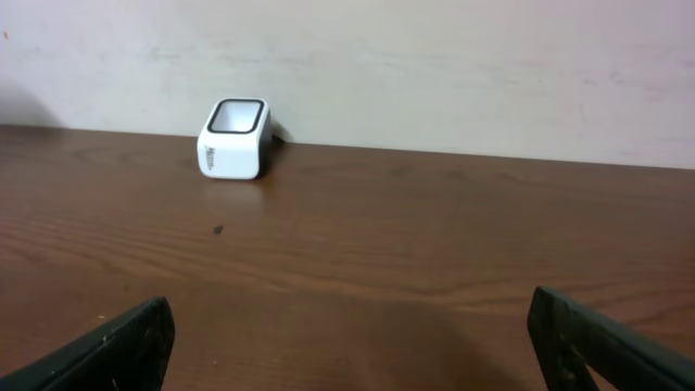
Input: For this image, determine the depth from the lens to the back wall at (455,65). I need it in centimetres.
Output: 51.6 cm
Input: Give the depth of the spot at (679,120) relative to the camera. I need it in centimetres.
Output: 50.6 cm
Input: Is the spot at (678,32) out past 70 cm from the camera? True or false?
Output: false
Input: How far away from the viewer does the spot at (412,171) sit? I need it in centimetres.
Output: 53.4 cm
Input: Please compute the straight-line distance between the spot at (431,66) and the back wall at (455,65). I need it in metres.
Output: 0.034 m
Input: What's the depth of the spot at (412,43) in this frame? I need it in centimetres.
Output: 51.1 cm
